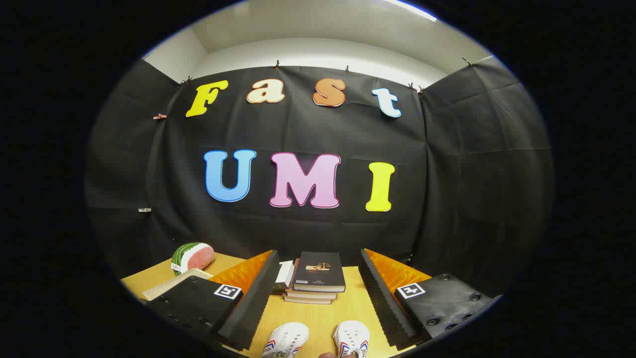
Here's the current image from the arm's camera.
Query: Give the depth of the point at column 212, row 191 relative to the camera.
A) 128 centimeters
B) 214 centimeters
C) 76 centimeters
D) 46 centimeters
Result: C) 76 centimeters
Query: Judging from the image, how far is the point at column 212, row 191 from the point at column 213, row 187? A rough figure will do.
Result: 3 centimeters
Query: What distance separates the point at column 441, row 261 from the camera?
A) 22 centimeters
B) 40 centimeters
C) 12 centimeters
D) 73 centimeters
Result: D) 73 centimeters
Query: How far would I have to move to get from the point at column 441, row 261 to the point at column 426, row 196 in a straight line?
A) 7 centimeters
B) 54 centimeters
C) 27 centimeters
D) 14 centimeters
Result: B) 54 centimeters
Query: How much farther off is the point at column 426, row 196 than the point at column 213, row 187?
A) 44 centimeters
B) 10 centimeters
C) 5 centimeters
D) 21 centimeters
Result: D) 21 centimeters
Query: The point at column 393, row 141: more than 220 centimeters from the lens or not?
A) No
B) Yes
Result: A) No
Query: How far is the point at column 305, row 93 from me, looking through this camera?
A) 85 centimeters
B) 39 centimeters
Result: A) 85 centimeters
Query: How far off is the point at column 333, row 65 from whoever took this picture?
A) 89 centimeters
B) 44 centimeters
C) 21 centimeters
Result: A) 89 centimeters
